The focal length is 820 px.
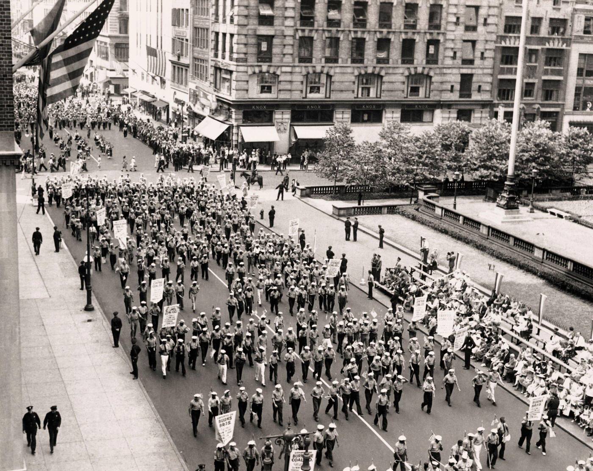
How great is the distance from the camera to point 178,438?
2459 centimetres

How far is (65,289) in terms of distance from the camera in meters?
37.7

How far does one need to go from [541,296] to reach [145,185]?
3144 centimetres

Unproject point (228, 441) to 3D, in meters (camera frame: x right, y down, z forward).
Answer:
(-1.86, 5.67, 22.56)

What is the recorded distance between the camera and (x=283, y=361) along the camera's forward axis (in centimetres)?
3089

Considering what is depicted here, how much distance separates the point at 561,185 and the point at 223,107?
101ft

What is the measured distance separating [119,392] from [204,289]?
11851 millimetres

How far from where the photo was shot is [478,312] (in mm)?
33688

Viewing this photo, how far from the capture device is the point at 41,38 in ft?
70.2

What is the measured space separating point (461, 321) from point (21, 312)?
59.4 feet

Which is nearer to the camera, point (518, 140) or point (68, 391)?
point (68, 391)

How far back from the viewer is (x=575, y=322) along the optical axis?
3631cm

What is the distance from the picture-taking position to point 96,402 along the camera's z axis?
87.0ft

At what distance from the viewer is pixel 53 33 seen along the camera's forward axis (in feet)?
66.3

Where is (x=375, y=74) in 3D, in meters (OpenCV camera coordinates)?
(7.33, -14.97, 76.38)

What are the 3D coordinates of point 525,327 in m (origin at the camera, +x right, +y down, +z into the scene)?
(9.04, 3.62, 32.41)

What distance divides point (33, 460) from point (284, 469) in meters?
7.02

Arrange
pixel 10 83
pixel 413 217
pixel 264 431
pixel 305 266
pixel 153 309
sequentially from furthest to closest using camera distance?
1. pixel 413 217
2. pixel 305 266
3. pixel 153 309
4. pixel 264 431
5. pixel 10 83

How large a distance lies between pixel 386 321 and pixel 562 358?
6636 mm

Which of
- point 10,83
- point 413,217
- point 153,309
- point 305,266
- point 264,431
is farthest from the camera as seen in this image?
point 413,217

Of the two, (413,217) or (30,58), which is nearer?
(30,58)

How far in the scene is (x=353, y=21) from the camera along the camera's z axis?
74562 millimetres

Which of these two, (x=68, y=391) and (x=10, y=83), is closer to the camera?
(x=10, y=83)
